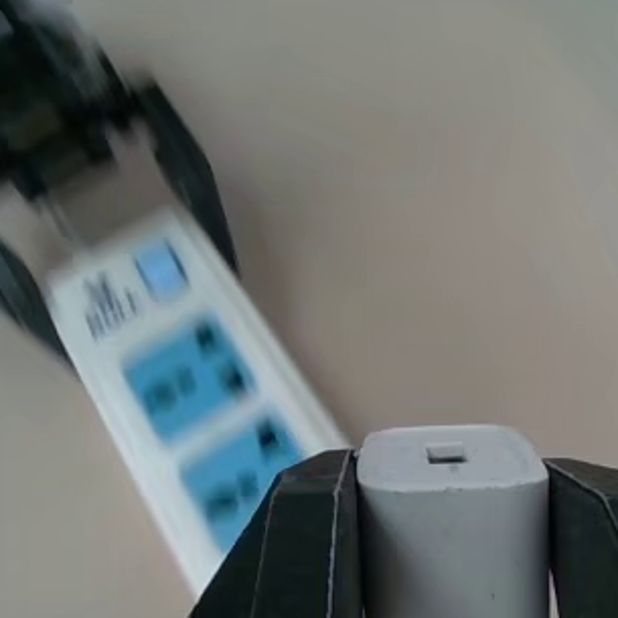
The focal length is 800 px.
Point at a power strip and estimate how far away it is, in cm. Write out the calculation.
Position in the image: (205, 408)
Endpoints: (113, 436), (280, 349)
Span in pixels = sqrt((280 - 113)^2 + (436 - 349)^2) = 188 px
Actual span: about 5.7 cm
Depth = focal length * actual span / span in pixels = 800 * 5.7 / 188 = 24.3 cm
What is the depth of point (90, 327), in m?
0.252
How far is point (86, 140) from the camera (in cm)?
27.8
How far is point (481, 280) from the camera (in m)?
0.309
